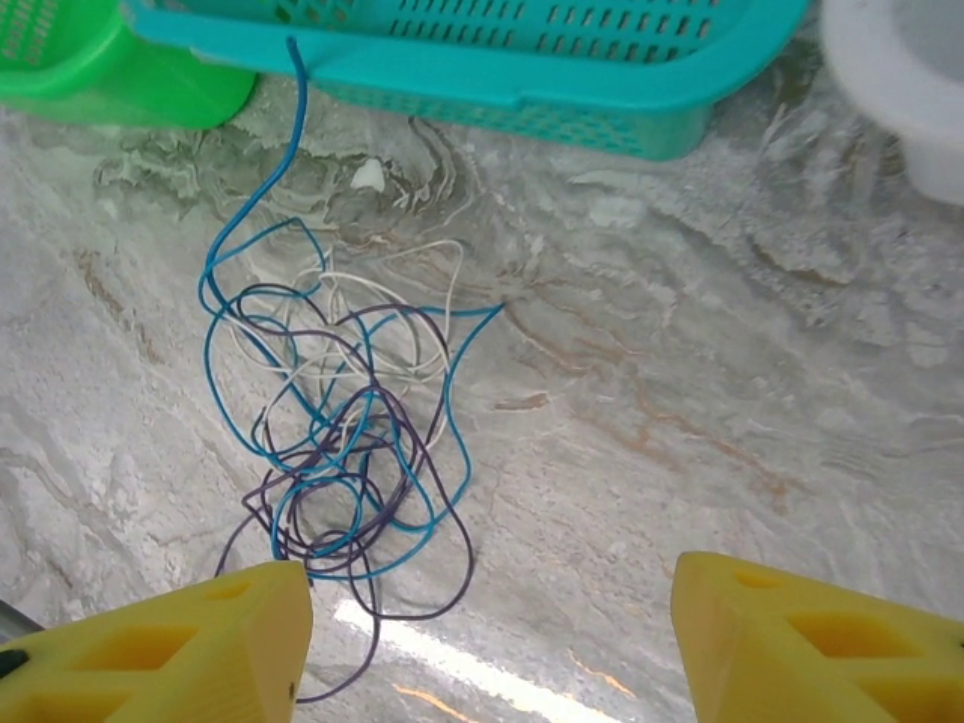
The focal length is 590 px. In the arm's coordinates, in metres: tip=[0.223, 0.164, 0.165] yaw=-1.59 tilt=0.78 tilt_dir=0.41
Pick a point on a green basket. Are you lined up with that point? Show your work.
Green basket: pixel (76, 67)
Going straight down, the gripper lands at: (634, 540)
Error right in the picture ≈ -0.209 m
Error up in the picture ≈ 0.204 m
Picture right, in the arm's axes = (cos(yaw), sin(yaw)) = (cos(-1.59), sin(-1.59)) = (-0.019, -1.000)
Picture up, in the arm's axes = (-sin(yaw), cos(yaw)) = (1.000, -0.019)
Move = error right · picture right + error up · picture up = -0.209 · (-0.019, -1.000) + 0.204 · (1.000, -0.019) = (0.208, 0.205) m
Goal = tip + move = (0.223, 0.164) + (0.208, 0.205) = (0.431, 0.369) m
Length of the move = √(0.208² + 0.205²) = 0.292 m
Lined up (within 0.02 m)? 0.292 ≥ 0.02, so no
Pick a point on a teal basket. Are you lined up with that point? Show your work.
Teal basket: pixel (618, 76)
Going straight down, the gripper lands at: (634, 540)
Error right in the picture ≈ 0.022 m, after correcting for the viewing angle (in raw pixels, the point is left of the landing spot)
Error up in the picture ≈ 0.118 m
Picture right, in the arm's axes = (cos(yaw), sin(yaw)) = (cos(-1.59), sin(-1.59)) = (-0.019, -1.000)
Picture up, in the arm's axes = (-sin(yaw), cos(yaw)) = (1.000, -0.019)
Move = error right · picture right + error up · picture up = 0.022 · (-0.019, -1.000) + 0.118 · (1.000, -0.019) = (0.118, -0.024) m
Goal = tip + move = (0.223, 0.164) + (0.118, -0.024) = (0.341, 0.140) m
Length of the move = √(0.118² + (-0.024)²) = 0.120 m
Lined up (within 0.02 m)? 0.120 ≥ 0.02, so no
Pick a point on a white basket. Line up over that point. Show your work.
White basket: pixel (895, 51)
Going straight down, the gripper lands at: (634, 540)
Error right in the picture ≈ 0.080 m
Error up in the picture ≈ 0.106 m
Picture right, in the arm's axes = (cos(yaw), sin(yaw)) = (cos(-1.59), sin(-1.59)) = (-0.019, -1.000)
Picture up, in the arm's axes = (-sin(yaw), cos(yaw)) = (1.000, -0.019)
Move = error right · picture right + error up · picture up = 0.080 · (-0.019, -1.000) + 0.106 · (1.000, -0.019) = (0.104, -0.082) m
Goal = tip + move = (0.223, 0.164) + (0.104, -0.082) = (0.327, 0.082) m
Length of the move = √(0.104² + (-0.082)²) = 0.132 m
Lined up already (within 0.02 m)? 0.132 ≥ 0.02, so no
